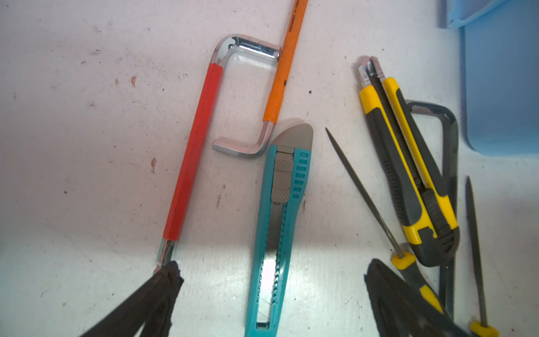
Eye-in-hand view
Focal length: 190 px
**Question:** To line the teal utility knife at (289, 152) up horizontally with the yellow utility knife at (424, 208) in the image, which way should it slide, left or right?
1) left 2) right
**Answer:** 2)

**Question:** Is it true or false that the teal utility knife at (289, 152) lies on the side of the yellow utility knife at (424, 208) opposite the left?
1) false 2) true
**Answer:** 1)

